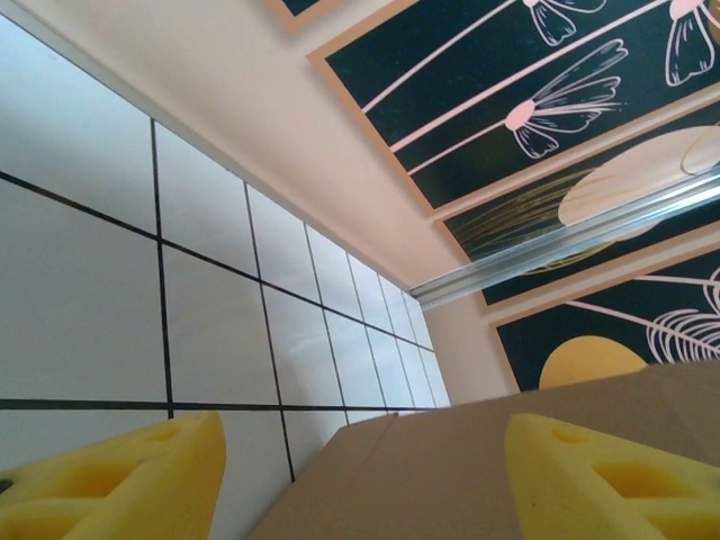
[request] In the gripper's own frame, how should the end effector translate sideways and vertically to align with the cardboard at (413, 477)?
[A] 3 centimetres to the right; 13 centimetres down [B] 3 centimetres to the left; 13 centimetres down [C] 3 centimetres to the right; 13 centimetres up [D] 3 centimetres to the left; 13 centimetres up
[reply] A
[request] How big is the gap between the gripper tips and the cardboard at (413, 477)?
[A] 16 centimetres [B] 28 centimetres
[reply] A
